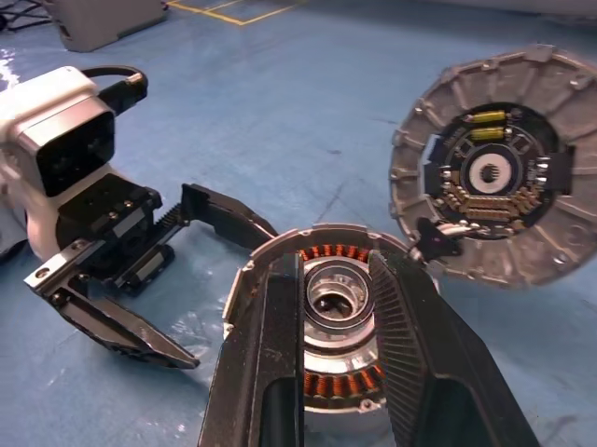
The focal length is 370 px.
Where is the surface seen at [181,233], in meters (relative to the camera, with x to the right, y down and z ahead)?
(-0.076, 0.006, 0.247)

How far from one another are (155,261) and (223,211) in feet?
0.16

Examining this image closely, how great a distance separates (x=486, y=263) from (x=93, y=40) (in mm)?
682

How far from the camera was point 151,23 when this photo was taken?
0.66 m

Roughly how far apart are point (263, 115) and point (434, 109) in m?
0.24

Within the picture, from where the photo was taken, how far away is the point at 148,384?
6.84 inches

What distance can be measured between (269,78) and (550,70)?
1.136 feet

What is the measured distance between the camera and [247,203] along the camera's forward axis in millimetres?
263

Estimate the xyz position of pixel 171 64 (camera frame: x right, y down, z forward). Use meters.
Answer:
(-0.170, -0.220, 0.503)

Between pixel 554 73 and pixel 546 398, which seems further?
pixel 546 398

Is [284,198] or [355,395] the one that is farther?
[284,198]

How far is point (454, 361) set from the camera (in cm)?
6.1

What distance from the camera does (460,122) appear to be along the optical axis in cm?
14.3

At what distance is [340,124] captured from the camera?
333 millimetres

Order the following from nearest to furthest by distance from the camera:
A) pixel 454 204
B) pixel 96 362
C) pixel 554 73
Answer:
pixel 554 73
pixel 454 204
pixel 96 362

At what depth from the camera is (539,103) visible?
0.414 ft

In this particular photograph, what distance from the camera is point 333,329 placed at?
140mm

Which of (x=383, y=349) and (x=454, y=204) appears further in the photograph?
(x=454, y=204)

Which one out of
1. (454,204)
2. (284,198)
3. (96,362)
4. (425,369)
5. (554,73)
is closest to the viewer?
(425,369)

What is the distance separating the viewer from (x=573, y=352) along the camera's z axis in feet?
0.53

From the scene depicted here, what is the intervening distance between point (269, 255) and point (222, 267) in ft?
0.19

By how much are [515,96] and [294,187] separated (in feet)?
0.54

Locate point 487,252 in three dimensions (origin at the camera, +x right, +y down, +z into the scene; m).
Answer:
(0.076, 0.011, 0.144)
